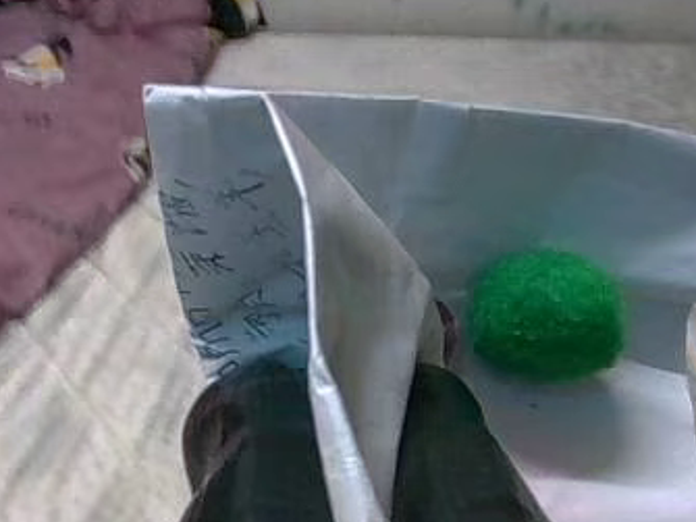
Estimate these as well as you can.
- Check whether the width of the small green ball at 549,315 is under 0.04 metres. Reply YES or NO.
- YES
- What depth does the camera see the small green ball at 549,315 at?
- Looks like 110 millimetres.
